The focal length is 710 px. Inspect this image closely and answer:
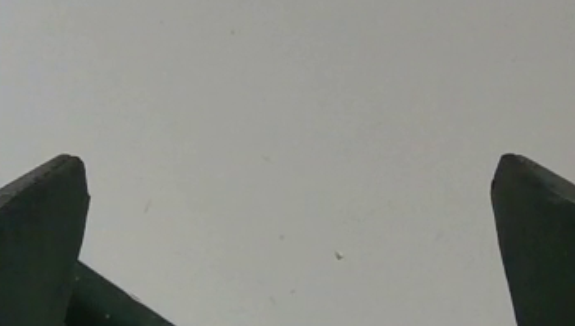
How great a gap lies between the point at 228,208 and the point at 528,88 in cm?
15.1

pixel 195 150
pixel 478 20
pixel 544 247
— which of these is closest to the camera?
pixel 544 247

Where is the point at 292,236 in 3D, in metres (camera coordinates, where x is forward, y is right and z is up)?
(0.341, 0.002, -0.034)

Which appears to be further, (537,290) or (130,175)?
(130,175)

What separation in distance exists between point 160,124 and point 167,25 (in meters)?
0.050

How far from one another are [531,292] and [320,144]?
216mm

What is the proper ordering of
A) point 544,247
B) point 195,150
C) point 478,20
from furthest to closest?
point 195,150 → point 478,20 → point 544,247

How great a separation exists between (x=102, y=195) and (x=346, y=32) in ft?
0.475

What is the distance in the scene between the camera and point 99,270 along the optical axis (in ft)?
1.173

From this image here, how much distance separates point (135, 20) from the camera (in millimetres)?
356

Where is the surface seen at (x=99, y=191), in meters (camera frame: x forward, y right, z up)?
(0.358, -0.093, -0.014)

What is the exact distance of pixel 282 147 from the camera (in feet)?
1.122

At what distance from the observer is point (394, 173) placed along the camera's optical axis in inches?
13.09

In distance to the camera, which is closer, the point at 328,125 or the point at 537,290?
the point at 537,290

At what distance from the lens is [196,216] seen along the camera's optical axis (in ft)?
1.146

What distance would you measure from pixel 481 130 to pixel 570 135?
0.129ft

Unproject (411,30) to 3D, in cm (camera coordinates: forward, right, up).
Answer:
(33.1, 5.8, 6.3)

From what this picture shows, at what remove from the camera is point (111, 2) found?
35.8 cm

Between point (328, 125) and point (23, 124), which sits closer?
point (328, 125)

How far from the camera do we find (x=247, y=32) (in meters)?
0.346

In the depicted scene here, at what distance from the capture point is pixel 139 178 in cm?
35.5

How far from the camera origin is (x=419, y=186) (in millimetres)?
330

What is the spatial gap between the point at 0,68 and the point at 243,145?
13.7cm
